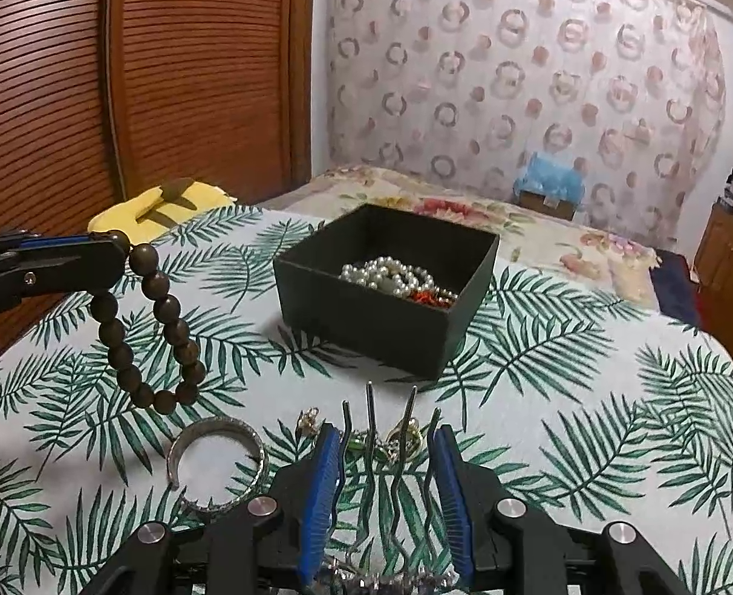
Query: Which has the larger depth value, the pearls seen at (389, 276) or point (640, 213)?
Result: Point (640, 213) is further away.
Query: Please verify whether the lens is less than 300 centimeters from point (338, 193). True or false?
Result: True.
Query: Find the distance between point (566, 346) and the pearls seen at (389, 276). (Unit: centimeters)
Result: The distance is about 15.9 centimeters.
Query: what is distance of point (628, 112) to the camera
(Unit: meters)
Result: 1.419 meters, roughly.
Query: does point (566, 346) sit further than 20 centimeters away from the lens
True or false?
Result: True.
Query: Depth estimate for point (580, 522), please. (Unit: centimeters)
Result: Depth: 14.4 centimeters.
